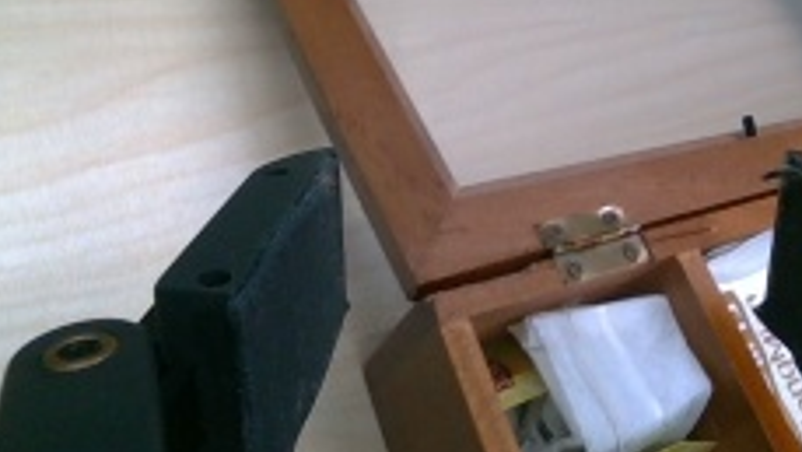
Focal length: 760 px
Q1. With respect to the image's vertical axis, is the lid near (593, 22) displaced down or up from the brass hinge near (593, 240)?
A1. Up.

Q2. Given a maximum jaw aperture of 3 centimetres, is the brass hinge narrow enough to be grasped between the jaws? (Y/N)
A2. Y.

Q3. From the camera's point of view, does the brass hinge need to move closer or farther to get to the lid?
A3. Farther.

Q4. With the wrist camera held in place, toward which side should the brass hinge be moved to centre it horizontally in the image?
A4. Left.

